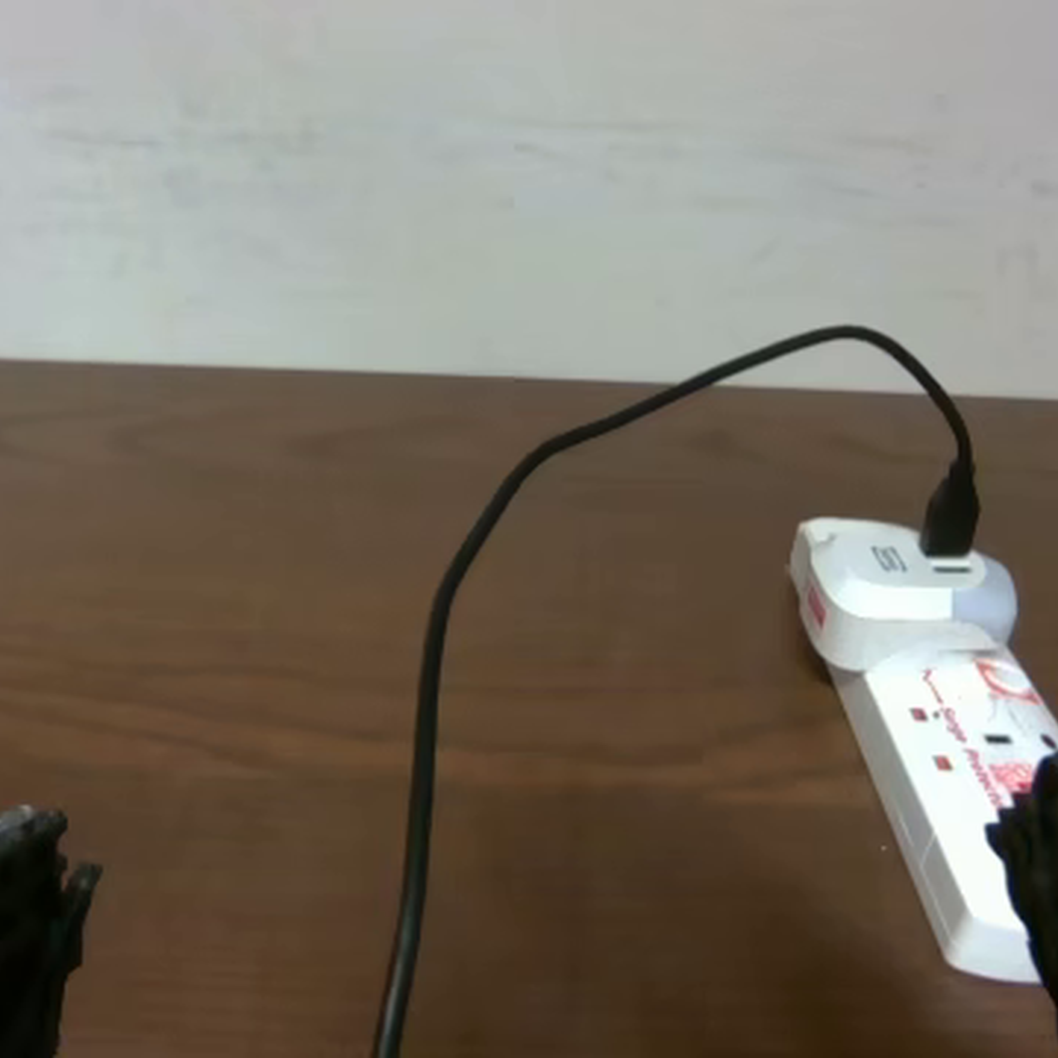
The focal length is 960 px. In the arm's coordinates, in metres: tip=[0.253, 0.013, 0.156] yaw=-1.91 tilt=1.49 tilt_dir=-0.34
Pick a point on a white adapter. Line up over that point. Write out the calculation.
White adapter: pixel (909, 615)
Going straight down, the gripper lands: below the image
Error right in the image ≈ 0.141 m
Error up in the image ≈ 0.205 m
Image right, in the arm's axes = (cos(yaw), sin(yaw)) = (cos(-1.91), sin(-1.91)) = (-0.333, -0.943)
Image up, in the arm's axes = (-sin(yaw), cos(yaw)) = (0.943, -0.333)
Move = error right × image right + error up × image up = 0.141 × (-0.333, -0.943) + 0.205 × (0.943, -0.333) = (0.146, -0.201) m
Goal = tip + move = (0.253, 0.013) + (0.146, -0.201) = (0.399, -0.188) m
Length of the move = √(0.146² + (-0.201)²) = 0.248 m
Lined up before the move (within 0.02 m)? 0.248 ≥ 0.02, so no
